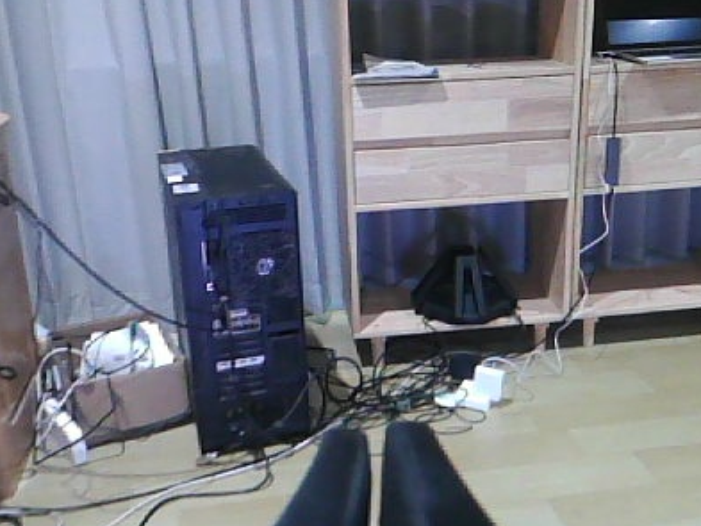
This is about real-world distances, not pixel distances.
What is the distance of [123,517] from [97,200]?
100.9 centimetres

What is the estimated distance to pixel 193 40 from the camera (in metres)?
2.408

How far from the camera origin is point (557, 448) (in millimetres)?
1939

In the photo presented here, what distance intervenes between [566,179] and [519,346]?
0.498 m

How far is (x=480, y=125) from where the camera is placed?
2148mm

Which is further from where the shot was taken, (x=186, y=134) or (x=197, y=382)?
(x=186, y=134)

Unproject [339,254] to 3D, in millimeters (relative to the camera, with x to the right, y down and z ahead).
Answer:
(-32, -26, 2637)

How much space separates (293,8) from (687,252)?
1423mm

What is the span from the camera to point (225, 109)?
246.8 centimetres

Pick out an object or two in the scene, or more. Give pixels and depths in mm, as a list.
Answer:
- shelf (468, 143): 2160 mm
- black computer box (238, 295): 1862 mm

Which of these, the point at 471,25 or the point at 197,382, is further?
the point at 471,25

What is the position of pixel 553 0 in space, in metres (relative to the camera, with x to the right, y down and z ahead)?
(0.521, -0.673, 2.270)

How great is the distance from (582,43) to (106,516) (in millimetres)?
1505

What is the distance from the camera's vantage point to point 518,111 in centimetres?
214.6

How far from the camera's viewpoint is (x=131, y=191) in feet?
8.143

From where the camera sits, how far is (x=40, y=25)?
232.7 centimetres

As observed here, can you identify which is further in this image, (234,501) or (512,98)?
(512,98)

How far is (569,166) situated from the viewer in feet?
7.246
